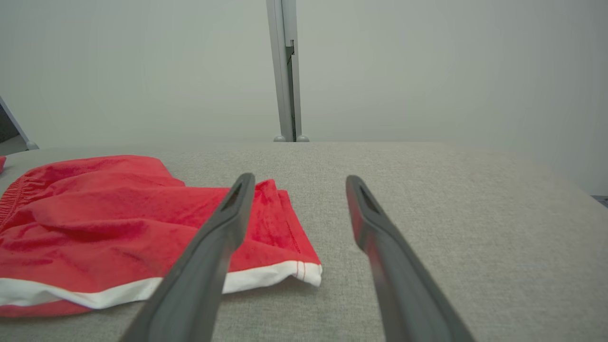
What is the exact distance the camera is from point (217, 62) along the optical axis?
0.604 m

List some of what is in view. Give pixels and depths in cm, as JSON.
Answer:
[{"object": "garment", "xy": [104, 223], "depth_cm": 18.4}]

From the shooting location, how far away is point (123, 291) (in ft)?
0.518

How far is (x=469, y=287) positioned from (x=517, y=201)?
14.3cm

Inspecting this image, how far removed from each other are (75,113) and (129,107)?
213mm

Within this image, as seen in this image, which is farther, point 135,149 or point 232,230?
point 135,149

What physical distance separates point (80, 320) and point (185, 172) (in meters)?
0.194

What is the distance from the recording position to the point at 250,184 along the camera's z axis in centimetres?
9.8

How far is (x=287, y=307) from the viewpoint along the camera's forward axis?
0.160 meters

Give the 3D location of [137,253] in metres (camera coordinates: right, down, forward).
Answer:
(-0.116, 0.060, 0.159)

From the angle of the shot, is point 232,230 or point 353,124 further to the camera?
point 353,124

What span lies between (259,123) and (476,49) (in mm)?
571

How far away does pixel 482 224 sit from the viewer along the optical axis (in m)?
0.214

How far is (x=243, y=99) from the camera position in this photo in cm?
64.8

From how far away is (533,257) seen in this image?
7.12 inches

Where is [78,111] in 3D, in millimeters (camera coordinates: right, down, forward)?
(-724, -184, 721)

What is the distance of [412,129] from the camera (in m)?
0.636

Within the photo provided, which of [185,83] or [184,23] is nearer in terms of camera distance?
[184,23]
